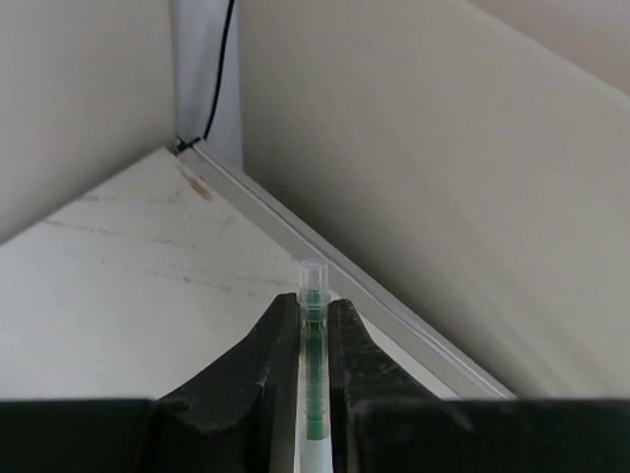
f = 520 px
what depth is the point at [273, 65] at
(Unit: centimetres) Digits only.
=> 48.3
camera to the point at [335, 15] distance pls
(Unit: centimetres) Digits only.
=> 39.8
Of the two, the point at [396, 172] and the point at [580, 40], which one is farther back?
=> point at [396, 172]
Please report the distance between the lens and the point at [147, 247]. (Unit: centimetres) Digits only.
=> 44.5
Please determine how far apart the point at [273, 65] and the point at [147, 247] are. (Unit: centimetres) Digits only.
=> 20.0
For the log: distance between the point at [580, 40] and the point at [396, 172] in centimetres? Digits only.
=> 18.4
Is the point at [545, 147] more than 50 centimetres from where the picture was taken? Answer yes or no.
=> No.
